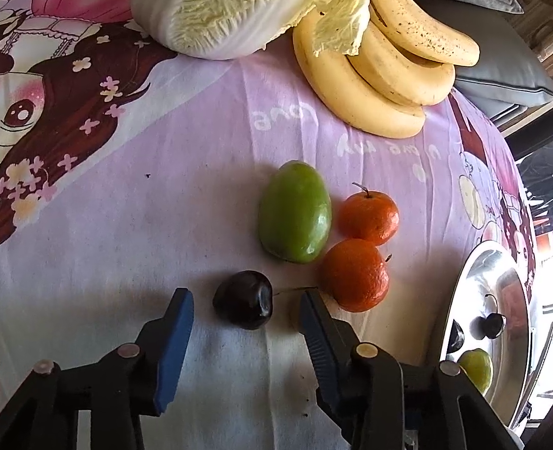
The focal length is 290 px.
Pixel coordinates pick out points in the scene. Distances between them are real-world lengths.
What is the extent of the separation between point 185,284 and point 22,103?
0.143 m

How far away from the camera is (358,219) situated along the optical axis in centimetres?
16.2

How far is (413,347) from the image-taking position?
18.0cm

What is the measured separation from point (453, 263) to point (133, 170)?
0.256 metres

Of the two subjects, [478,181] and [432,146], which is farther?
[478,181]

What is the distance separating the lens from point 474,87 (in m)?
0.388

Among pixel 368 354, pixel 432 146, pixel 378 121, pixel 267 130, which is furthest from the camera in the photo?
pixel 432 146

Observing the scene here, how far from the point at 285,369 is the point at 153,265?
8.5cm

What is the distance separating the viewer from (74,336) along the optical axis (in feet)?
0.321

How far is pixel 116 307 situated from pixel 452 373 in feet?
0.437

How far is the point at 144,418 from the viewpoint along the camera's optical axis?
100 millimetres

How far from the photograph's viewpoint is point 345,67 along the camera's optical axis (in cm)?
17.8

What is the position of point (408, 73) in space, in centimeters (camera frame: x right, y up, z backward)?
(10.1, 11.0, -17.9)

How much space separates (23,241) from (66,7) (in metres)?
0.188

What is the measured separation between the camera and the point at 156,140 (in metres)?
0.139

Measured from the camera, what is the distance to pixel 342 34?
122mm

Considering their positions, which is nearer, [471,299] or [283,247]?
[283,247]

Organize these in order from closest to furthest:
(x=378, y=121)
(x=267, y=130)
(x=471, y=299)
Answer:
(x=267, y=130), (x=378, y=121), (x=471, y=299)

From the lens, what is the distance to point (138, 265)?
0.120 metres

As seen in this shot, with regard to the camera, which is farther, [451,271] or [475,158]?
[475,158]

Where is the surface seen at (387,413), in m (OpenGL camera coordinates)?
(0.028, -0.045, -0.056)

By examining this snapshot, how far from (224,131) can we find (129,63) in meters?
0.079

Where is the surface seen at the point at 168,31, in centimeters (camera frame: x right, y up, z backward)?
(-6.0, 11.4, -13.3)
